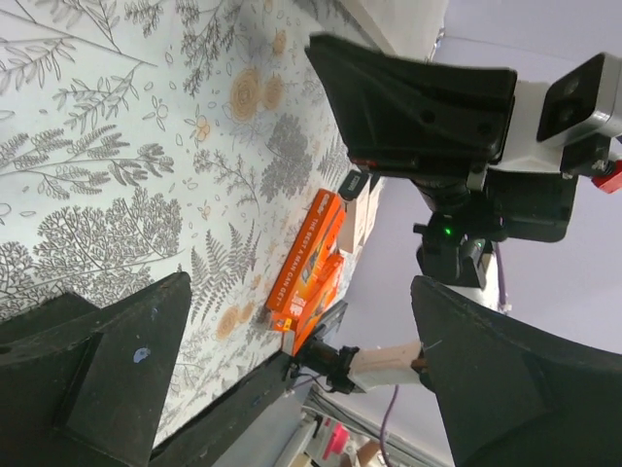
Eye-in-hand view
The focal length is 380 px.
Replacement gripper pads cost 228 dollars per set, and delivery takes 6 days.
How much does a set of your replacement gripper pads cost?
A set of replacement gripper pads costs 228 dollars.
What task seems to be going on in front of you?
Handling packaged items
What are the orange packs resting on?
The orange packs are on a surface with a plant-patterned covering.
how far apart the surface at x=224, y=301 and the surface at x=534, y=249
roughly 80.6 cm
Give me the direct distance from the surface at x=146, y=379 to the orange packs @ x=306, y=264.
roughly 40.2 cm
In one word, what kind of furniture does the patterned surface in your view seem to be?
Table
